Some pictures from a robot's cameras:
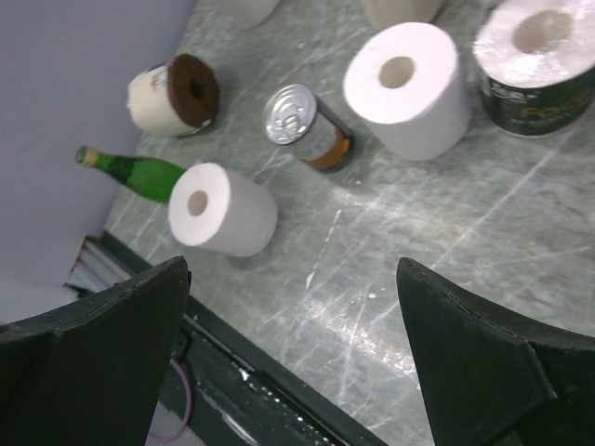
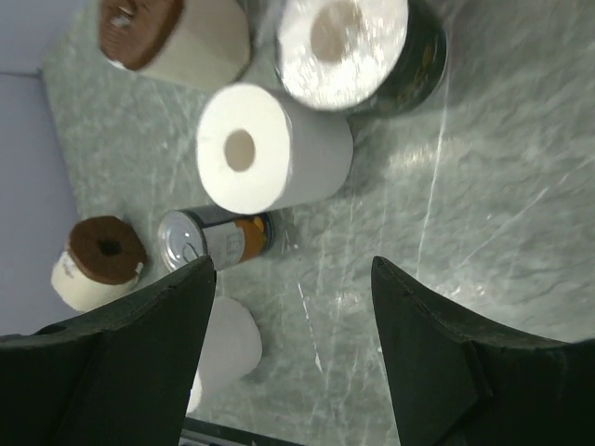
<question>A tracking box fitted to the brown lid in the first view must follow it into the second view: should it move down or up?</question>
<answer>Down.</answer>
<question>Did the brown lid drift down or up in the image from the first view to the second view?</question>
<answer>Down.</answer>
